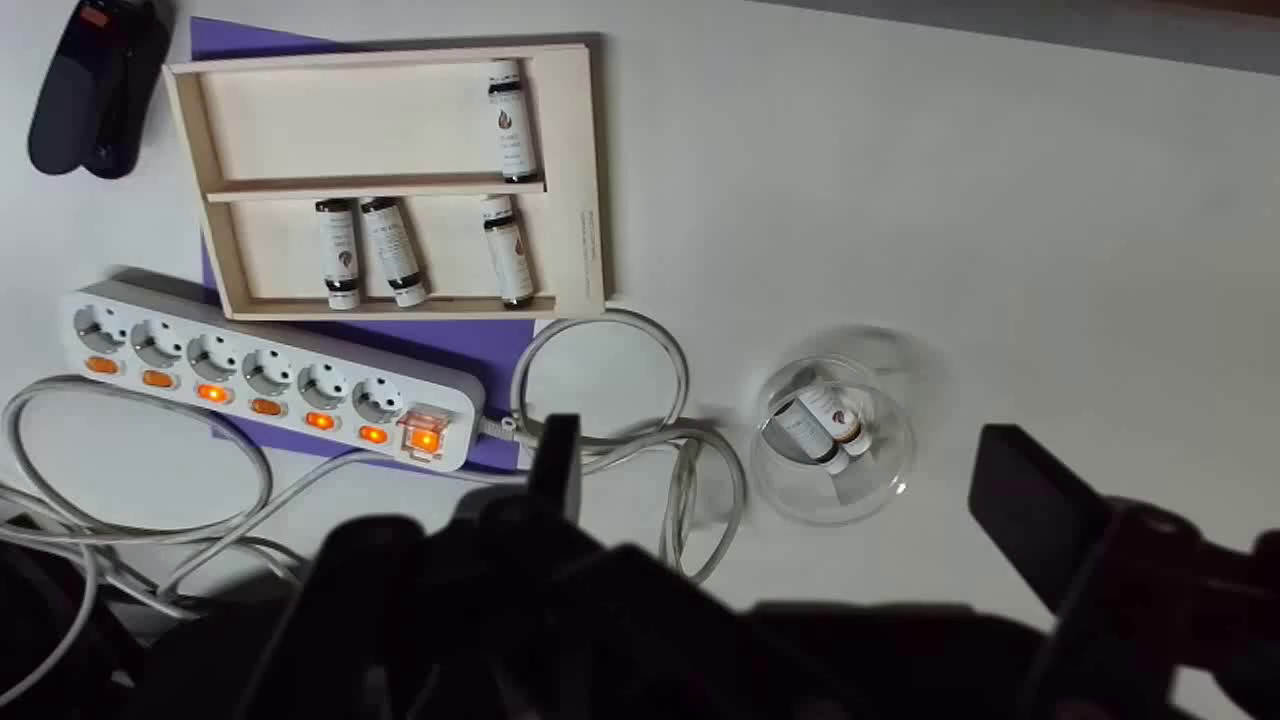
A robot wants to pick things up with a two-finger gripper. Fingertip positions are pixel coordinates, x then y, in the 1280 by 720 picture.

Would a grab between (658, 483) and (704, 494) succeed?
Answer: Yes

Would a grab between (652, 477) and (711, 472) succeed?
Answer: Yes

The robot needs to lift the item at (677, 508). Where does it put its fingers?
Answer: [[593, 473], [701, 472]]

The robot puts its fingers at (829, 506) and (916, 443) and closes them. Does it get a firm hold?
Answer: No

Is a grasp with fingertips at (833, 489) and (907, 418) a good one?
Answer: No

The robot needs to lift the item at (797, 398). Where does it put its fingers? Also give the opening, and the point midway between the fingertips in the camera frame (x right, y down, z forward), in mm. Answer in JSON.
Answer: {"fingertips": [[790, 459], [869, 401]], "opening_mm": 79, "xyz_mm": [149, 55, 593]}

